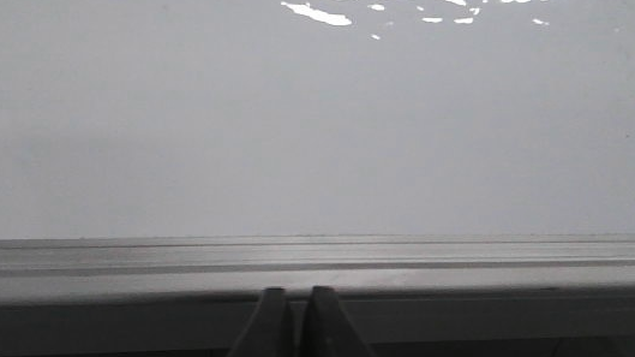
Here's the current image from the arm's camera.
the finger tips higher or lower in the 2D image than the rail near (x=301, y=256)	lower
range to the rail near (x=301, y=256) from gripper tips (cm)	7
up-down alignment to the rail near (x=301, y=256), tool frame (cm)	down by 2
